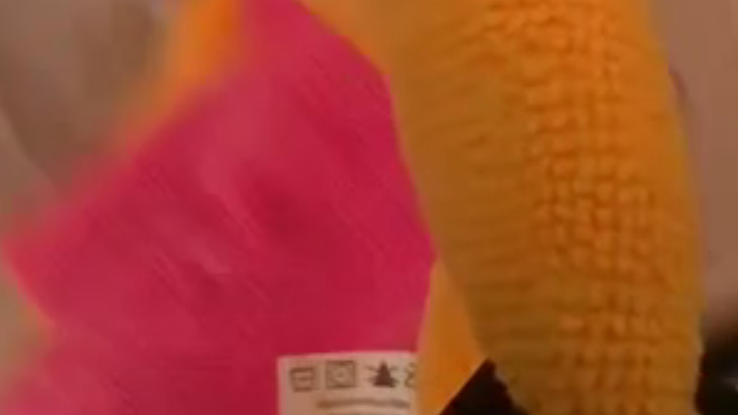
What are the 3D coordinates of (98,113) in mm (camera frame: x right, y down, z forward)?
(-87, -31, 284)

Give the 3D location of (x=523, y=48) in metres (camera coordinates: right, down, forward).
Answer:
(0.015, -0.016, 0.078)

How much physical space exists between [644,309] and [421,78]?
34 mm

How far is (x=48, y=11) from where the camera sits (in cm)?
27.3

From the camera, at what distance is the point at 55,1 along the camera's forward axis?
273 millimetres

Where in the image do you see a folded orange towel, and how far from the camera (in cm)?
[547,130], 7.6 cm

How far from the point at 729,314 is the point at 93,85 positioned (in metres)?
0.285

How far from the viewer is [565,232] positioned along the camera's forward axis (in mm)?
74

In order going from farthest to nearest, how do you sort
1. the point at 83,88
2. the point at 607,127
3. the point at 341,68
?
the point at 83,88
the point at 341,68
the point at 607,127

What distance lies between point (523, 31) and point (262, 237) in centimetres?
16.0

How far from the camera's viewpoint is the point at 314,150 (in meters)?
0.230

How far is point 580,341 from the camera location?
0.071m

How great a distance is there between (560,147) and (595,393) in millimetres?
23

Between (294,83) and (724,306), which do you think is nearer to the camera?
(294,83)

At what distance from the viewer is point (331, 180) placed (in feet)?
0.750

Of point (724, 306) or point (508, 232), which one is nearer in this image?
point (508, 232)

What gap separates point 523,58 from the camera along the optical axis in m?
0.078

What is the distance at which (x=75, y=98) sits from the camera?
0.281 m
